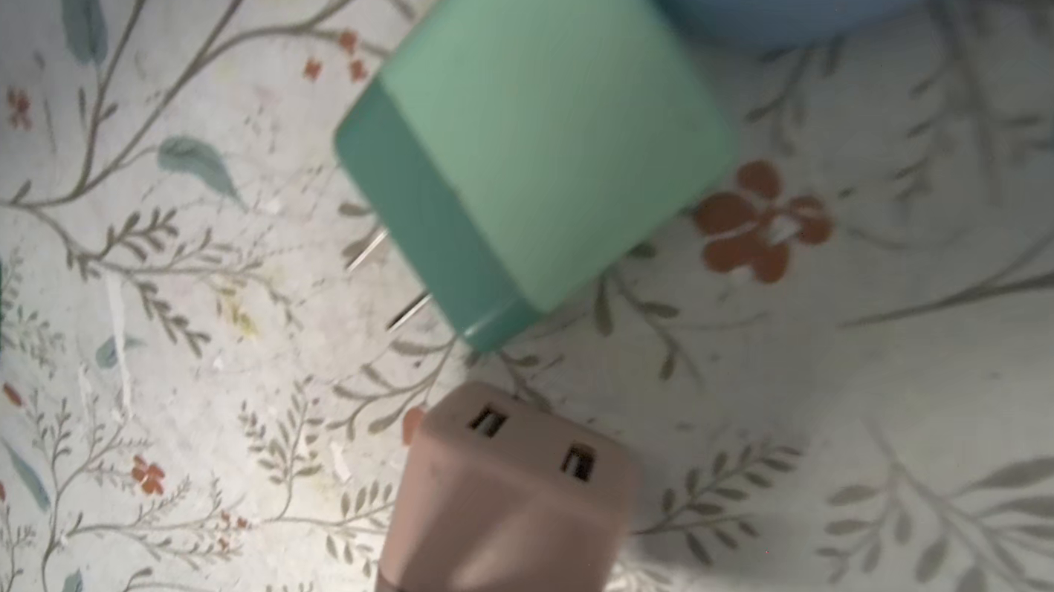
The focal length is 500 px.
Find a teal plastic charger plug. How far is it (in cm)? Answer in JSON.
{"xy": [537, 132], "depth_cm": 6.5}
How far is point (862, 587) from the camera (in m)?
0.09
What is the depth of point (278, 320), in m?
0.12
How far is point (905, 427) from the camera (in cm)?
8.3
